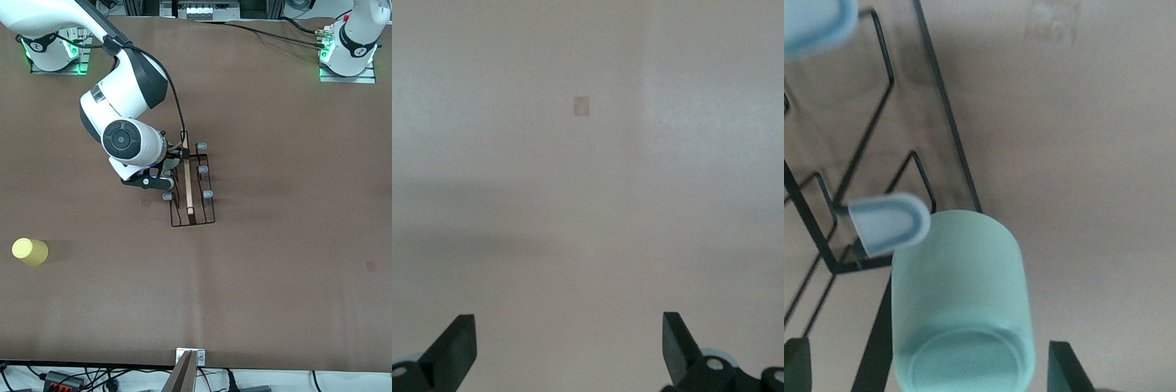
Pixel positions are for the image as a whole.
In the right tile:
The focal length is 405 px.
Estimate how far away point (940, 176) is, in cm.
29.0
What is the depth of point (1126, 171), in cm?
28.0
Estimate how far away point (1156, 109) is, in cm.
25.7
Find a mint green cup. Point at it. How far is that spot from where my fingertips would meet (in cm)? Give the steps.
Where the fingertips would meet: at (933, 349), depth ~ 16.4 cm
Mint green cup: at (958, 305), depth ~ 16.6 cm
Ahead = object depth - fingertip depth = 16.6 - 16.4 = 0.2 cm
Right of the fingertips ~ 1.0 cm
Down from the fingertips ~ -1.8 cm
Straight-line distance = sqrt(ahead**2 + right**2 + down**2) = sqrt(0.2**2 + 1.0**2 + (-1.8)**2) = 2.1 cm
